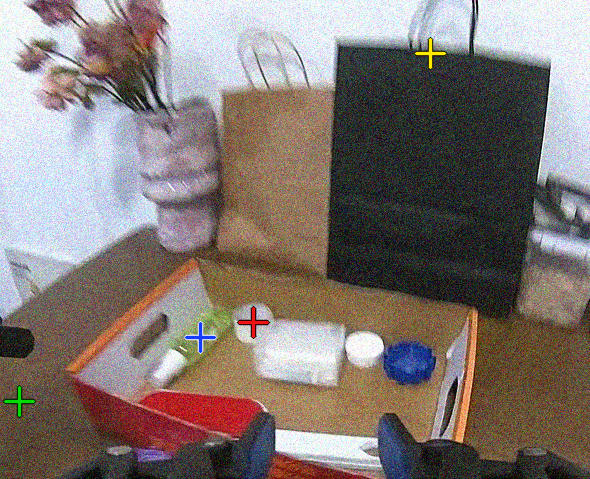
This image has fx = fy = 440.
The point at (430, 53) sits 44.6 centimeters from the camera.
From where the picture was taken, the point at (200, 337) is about 45.9 centimeters away.
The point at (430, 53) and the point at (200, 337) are 40.5 centimeters apart.
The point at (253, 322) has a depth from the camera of 48.1 centimeters.
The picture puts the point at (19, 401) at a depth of 40.1 centimeters.
